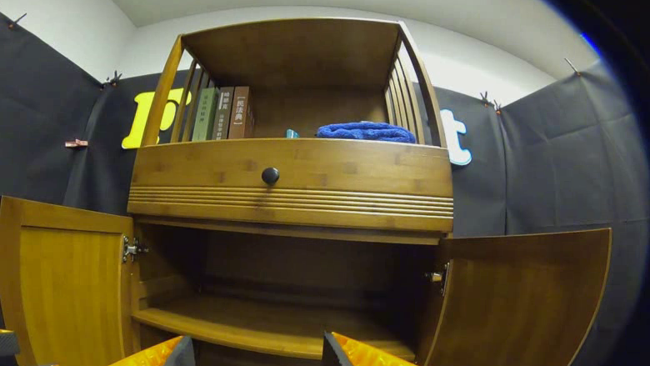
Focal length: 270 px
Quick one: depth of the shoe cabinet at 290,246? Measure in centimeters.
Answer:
74 centimeters.
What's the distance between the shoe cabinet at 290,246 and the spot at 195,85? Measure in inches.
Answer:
24 inches.
